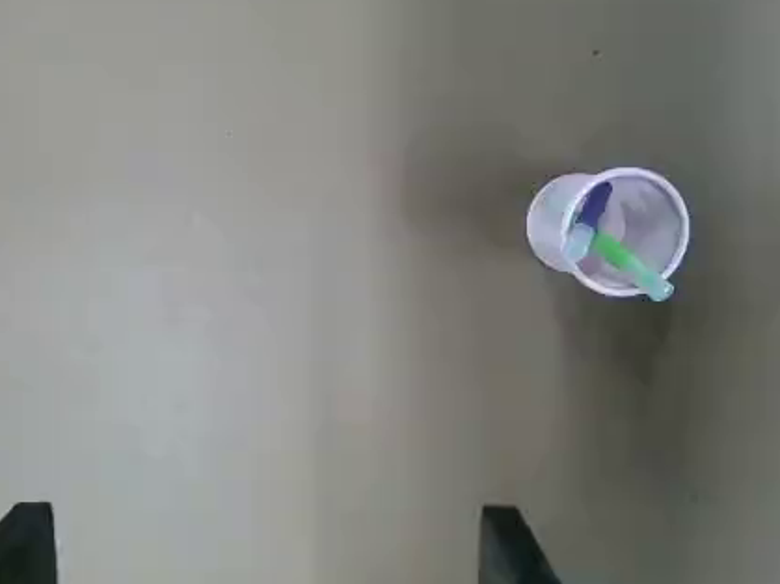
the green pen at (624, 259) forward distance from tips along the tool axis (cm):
35.9
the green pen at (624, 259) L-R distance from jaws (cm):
right: 22.3
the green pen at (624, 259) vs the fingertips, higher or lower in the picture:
higher
